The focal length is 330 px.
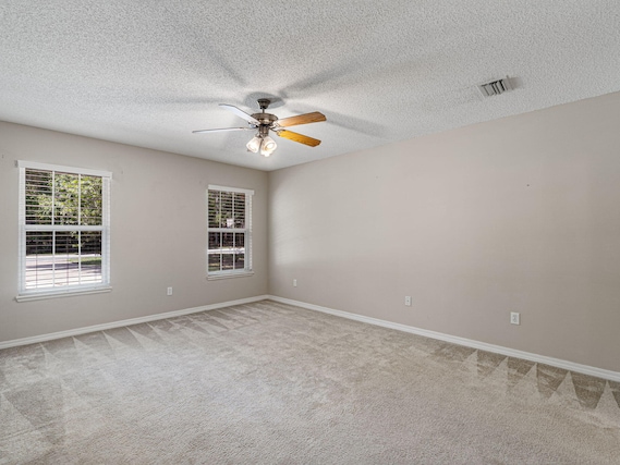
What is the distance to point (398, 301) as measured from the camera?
179 inches

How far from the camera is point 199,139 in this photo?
14.2 feet

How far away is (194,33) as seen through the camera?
2.04 m

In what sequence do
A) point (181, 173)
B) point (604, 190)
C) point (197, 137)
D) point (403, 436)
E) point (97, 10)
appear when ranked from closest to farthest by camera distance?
point (97, 10)
point (403, 436)
point (604, 190)
point (197, 137)
point (181, 173)

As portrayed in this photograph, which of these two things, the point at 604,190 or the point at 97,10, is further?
the point at 604,190

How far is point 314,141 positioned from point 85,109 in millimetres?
2324

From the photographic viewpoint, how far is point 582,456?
199 centimetres

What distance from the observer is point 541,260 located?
341 cm

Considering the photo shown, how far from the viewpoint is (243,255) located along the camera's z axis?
6155 mm

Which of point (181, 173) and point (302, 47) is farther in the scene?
point (181, 173)

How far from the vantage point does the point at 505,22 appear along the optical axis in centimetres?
201

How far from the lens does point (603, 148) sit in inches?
122

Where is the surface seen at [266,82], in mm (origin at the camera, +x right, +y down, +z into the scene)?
(-360, -1227, 2693)

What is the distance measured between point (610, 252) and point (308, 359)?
2917 mm

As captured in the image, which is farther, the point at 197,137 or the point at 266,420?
the point at 197,137

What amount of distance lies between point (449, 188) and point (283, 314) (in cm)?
300

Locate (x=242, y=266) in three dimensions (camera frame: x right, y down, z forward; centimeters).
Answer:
(-127, 63, 613)

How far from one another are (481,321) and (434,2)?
127 inches

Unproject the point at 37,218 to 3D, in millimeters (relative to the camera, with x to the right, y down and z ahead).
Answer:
(-3240, -167, 3799)

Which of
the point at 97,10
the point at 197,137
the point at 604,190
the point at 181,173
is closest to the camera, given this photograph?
the point at 97,10

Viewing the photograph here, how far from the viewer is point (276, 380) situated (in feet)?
9.47

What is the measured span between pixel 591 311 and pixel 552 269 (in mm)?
460

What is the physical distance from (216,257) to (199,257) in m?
0.37
